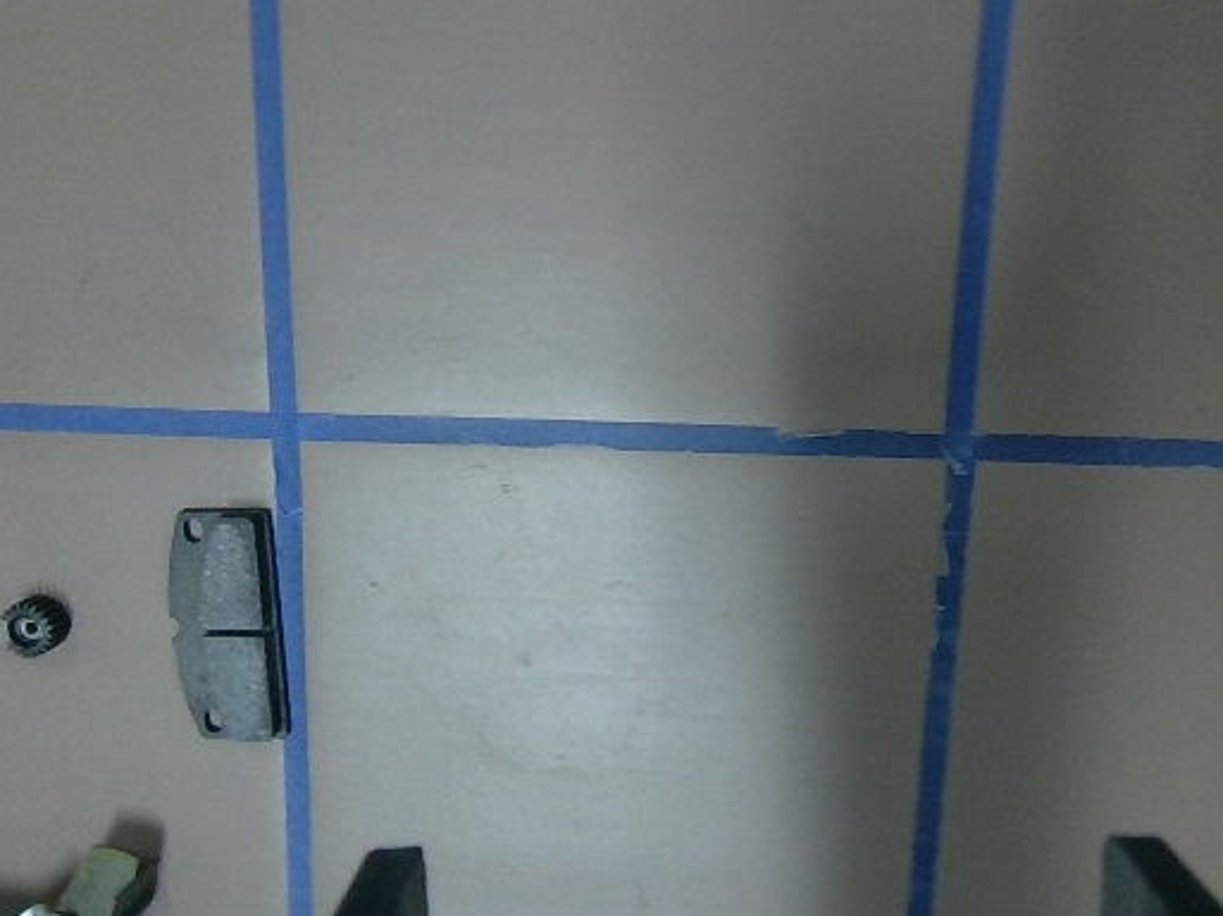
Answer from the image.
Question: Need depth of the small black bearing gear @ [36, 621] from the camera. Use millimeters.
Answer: 410 millimeters or so.

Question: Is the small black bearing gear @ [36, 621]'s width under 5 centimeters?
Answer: yes

